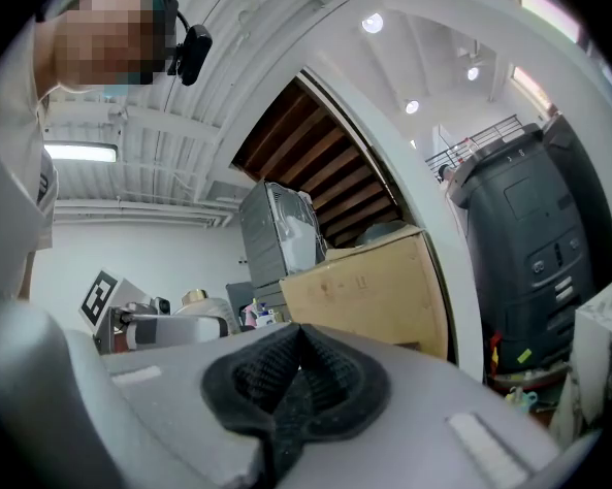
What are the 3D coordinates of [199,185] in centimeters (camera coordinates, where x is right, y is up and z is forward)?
(-138.5, 78.2, 172.7)

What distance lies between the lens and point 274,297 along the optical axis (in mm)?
1117

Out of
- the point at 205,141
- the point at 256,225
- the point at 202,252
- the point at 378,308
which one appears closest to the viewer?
the point at 378,308

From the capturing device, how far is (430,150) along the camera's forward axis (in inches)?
187.89

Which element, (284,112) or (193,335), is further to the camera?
(284,112)

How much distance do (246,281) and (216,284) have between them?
558 mm

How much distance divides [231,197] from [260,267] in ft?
5.86

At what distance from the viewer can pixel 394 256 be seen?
1.114ft

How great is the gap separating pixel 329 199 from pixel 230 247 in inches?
79.30

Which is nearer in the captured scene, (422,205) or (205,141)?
(422,205)

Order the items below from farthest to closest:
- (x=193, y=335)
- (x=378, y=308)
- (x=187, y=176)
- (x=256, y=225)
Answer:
(x=187, y=176), (x=256, y=225), (x=378, y=308), (x=193, y=335)

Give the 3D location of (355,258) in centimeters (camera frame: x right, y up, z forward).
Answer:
(13.1, -3.7, 40.2)

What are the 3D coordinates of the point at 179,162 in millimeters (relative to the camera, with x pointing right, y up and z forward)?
(-1659, 1088, 1561)

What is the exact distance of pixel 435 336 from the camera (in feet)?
0.95

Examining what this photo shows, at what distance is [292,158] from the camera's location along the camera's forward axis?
1774mm

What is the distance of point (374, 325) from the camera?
1.266ft

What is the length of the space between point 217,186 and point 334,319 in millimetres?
2535

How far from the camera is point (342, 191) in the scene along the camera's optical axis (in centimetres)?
199.2

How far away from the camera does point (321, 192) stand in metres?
2.17

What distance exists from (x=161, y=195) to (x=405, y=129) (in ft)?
23.77

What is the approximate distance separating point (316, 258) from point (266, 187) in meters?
0.70

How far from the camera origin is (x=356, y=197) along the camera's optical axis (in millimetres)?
2102

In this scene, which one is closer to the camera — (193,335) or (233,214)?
(193,335)
